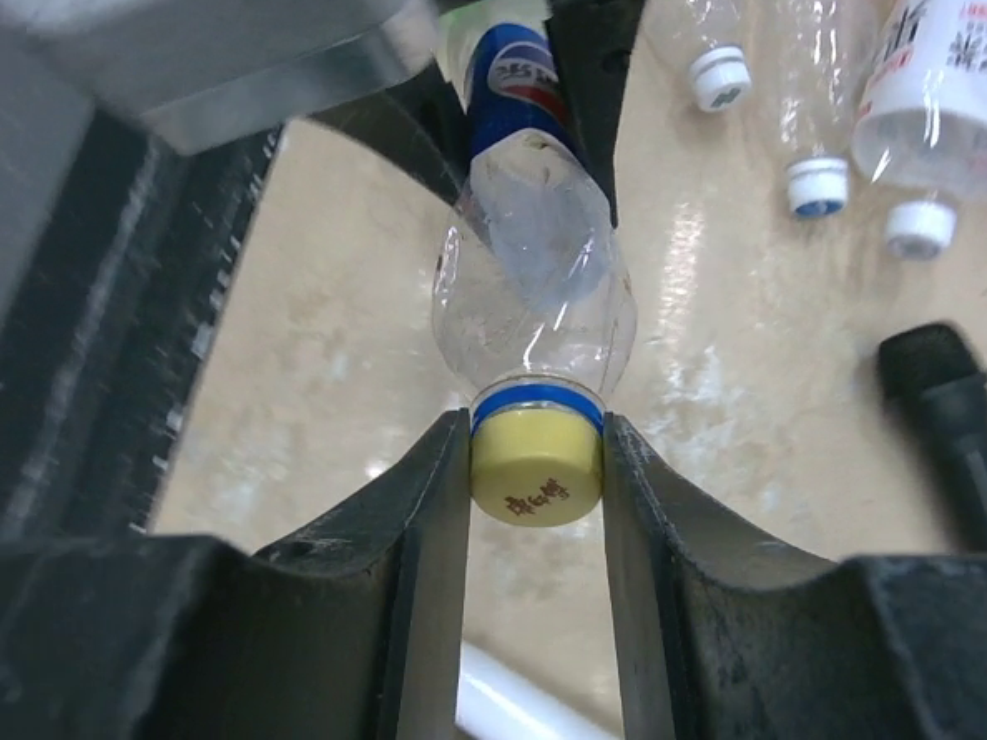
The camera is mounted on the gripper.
Operator: So in this shot, is the bottle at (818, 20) right or left of the yellow cap at (537, 456)?
Robot: Right
Operator: For alignment with the gripper, which side of the frame should the white cap at (718, 75) be shifted toward?
Robot: Left
Operator: Against the yellow cap at (537, 456), is the white cap at (718, 75) down or up in the picture?
Robot: Up
Operator: Looking at this image, if the gripper moves 36 centimeters forward, will the fingertips travel beyond the bottle?
Robot: Yep
